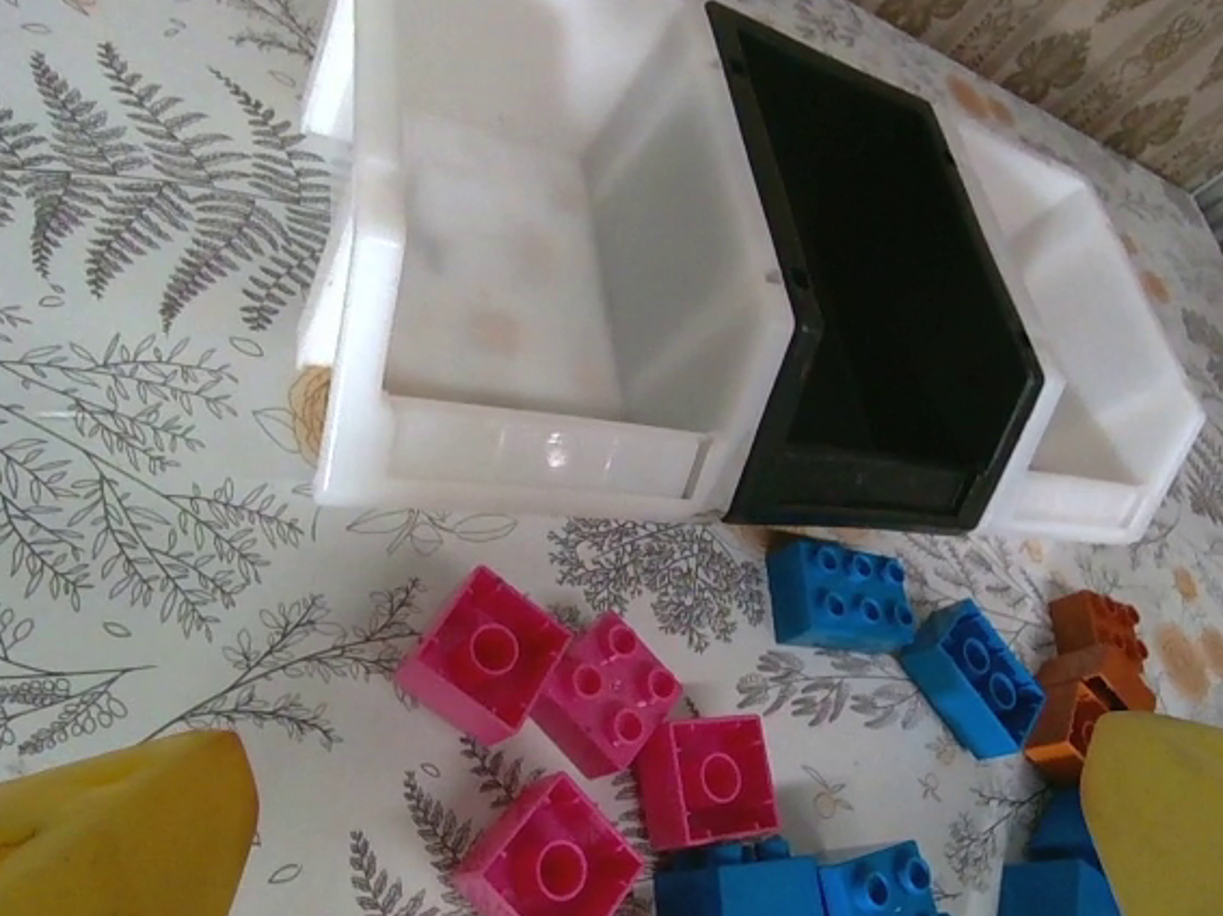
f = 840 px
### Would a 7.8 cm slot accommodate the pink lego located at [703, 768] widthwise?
yes

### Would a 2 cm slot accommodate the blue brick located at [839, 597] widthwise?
no

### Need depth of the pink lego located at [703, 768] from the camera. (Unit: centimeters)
22.8 cm

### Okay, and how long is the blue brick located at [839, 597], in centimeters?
4.9 cm

